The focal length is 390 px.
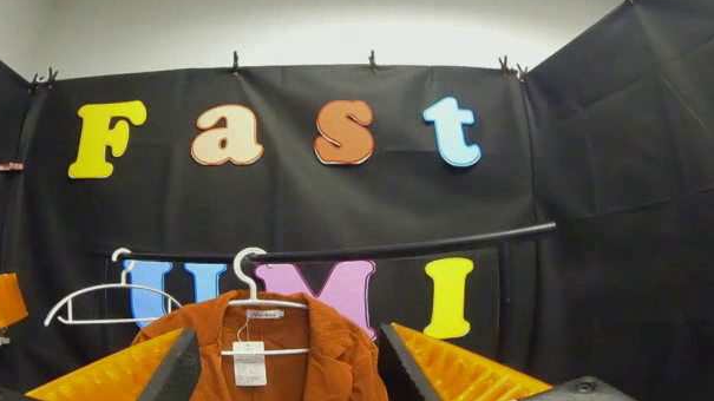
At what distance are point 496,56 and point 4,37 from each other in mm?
2491

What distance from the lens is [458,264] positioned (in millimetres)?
1151

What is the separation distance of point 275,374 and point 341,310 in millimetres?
520

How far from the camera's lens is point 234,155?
1.115 m

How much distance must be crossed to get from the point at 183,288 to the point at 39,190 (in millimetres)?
640

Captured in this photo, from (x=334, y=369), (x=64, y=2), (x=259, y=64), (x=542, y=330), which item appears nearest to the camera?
(x=334, y=369)

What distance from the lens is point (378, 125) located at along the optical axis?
1228mm

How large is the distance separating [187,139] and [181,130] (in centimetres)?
4.6

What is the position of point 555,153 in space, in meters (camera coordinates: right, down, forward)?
(0.734, -0.165, 1.240)

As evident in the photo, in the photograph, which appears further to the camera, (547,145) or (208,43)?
(208,43)

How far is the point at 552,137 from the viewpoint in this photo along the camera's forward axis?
126.3cm

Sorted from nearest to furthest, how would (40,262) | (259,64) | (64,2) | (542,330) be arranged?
(40,262), (542,330), (259,64), (64,2)

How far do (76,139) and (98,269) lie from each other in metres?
0.515

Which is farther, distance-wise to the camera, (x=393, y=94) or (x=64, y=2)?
(x=64, y=2)

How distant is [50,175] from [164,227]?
19.11 inches

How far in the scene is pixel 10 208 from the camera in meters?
0.860

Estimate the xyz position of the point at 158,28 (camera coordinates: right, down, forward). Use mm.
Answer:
(-1039, -1039, 1618)

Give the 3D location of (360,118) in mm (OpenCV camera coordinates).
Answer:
(16, -305, 1223)

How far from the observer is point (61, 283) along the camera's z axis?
891 mm

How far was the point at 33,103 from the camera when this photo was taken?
38.80 inches

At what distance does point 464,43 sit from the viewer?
74.17 inches

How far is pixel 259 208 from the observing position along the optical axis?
1087 millimetres

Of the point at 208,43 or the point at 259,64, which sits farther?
the point at 208,43
